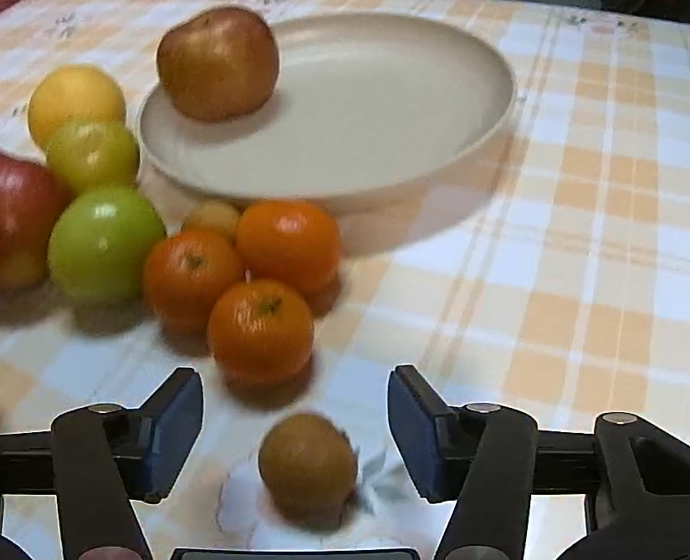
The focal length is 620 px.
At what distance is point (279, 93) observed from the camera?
1.151 ft

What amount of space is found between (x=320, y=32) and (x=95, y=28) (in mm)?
247

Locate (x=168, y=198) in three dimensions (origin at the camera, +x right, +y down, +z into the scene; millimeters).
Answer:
(-87, -40, 299)

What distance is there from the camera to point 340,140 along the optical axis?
1.024 feet

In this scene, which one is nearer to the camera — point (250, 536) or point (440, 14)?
point (250, 536)

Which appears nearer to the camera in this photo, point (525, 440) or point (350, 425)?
point (525, 440)

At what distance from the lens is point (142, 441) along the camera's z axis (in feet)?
0.315

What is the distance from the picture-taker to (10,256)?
0.749ft

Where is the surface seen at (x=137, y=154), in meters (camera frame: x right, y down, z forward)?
(-0.099, -0.060, 0.283)

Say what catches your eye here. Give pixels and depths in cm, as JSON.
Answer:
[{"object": "small brown fruit", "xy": [308, 462], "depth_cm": 16.6}, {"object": "plate", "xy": [407, 150], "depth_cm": 29.9}]

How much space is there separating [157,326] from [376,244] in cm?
9.5

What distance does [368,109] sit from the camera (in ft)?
1.085

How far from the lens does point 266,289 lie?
0.206 m

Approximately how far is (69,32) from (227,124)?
0.288 m

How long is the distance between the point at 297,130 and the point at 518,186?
11.9 centimetres

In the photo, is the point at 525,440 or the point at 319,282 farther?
the point at 319,282

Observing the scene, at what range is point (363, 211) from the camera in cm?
27.5

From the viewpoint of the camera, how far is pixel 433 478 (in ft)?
0.326
